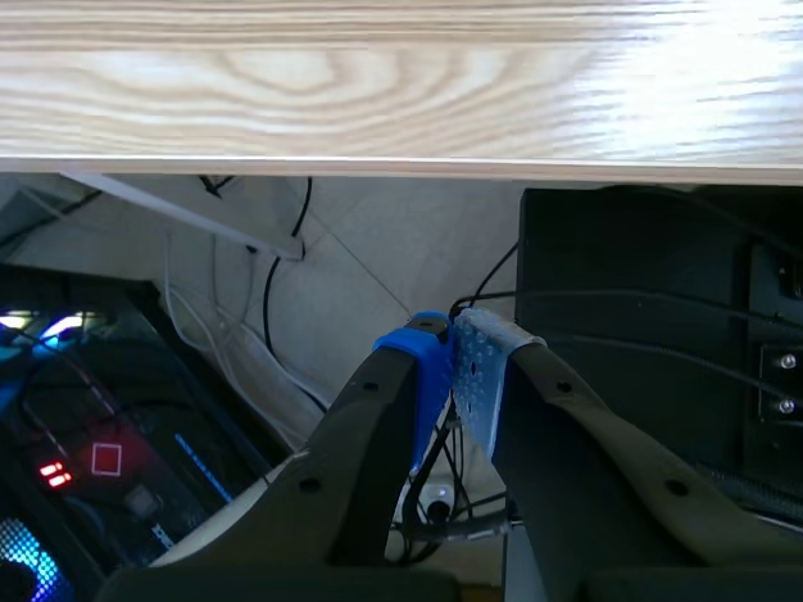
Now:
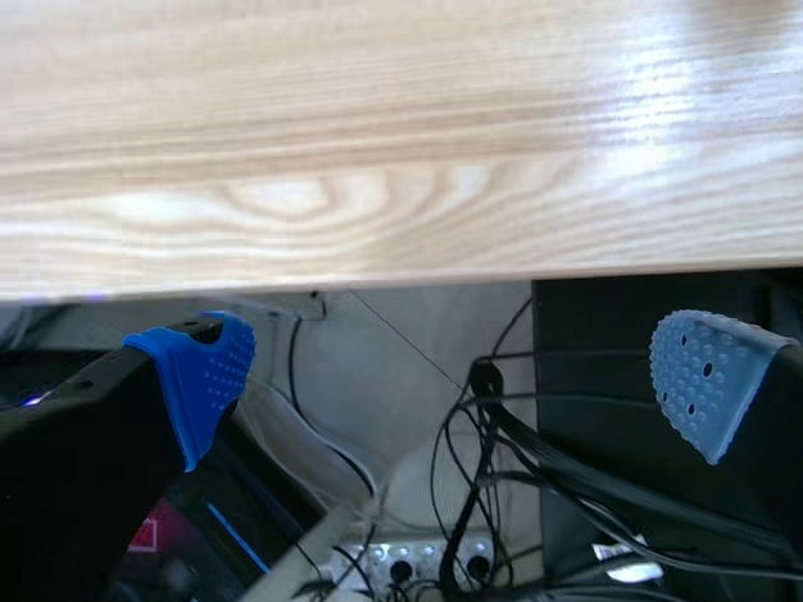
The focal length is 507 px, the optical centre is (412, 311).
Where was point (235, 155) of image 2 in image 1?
[236, 20]
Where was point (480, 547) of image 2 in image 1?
[441, 492]
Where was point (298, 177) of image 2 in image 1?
[303, 49]
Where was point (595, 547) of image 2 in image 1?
hidden
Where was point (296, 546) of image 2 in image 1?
[263, 478]
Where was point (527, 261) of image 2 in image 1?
[536, 153]
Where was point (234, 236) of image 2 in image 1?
[230, 107]
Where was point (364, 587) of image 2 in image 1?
hidden
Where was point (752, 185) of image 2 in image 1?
[769, 93]
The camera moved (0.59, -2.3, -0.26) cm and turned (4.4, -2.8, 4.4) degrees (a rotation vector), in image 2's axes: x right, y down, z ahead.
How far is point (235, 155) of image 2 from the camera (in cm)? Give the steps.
In image 1: (236, 20)
Lens distortion: small
With the camera's turn undone = (236, 20) rotated by (-4.4, 2.8, -4.4) degrees = (250, 86)
Shift in y = 86 - 155 = -69 px
Pixels from centre = 86 - 311 = -225 px
Depth = (focal length * move down - pixels from centre * move ahead) / shift = (507 * (-2.3) - (-225) * (-0.26)) / (-69) = (-1166.1 - 58.5) / (-69) = -1224.6 / (-69) = 17.7 cm
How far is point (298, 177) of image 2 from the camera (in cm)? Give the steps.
In image 1: (303, 49)
Lens distortion: small
With the camera's turn undone = (303, 49) rotated by (-4.4, 2.8, -4.4) degrees = (315, 106)
Shift in y = 106 - 177 = -71 px
Pixels from centre = 106 - 311 = -205 px
Depth = (focal length * move down - pixels from centre * move ahead) / shift = (507 * (-2.3) - (-205) * (-0.26)) / (-71) = (-1166.1 - 53.3) / (-71) = -1219.4 / (-71) = 17.2 cm
